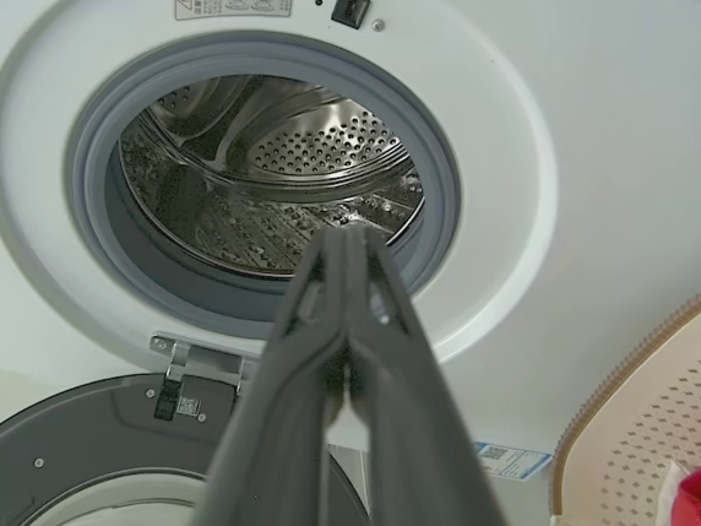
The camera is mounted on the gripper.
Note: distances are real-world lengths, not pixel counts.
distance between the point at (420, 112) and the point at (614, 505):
425 mm.
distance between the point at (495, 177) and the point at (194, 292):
329 mm.
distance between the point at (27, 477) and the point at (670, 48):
636 mm.
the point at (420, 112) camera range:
468 mm.
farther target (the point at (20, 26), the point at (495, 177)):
The point at (495, 177).
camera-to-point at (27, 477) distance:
557 mm.
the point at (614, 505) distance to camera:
604 mm.
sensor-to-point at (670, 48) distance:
411 mm.
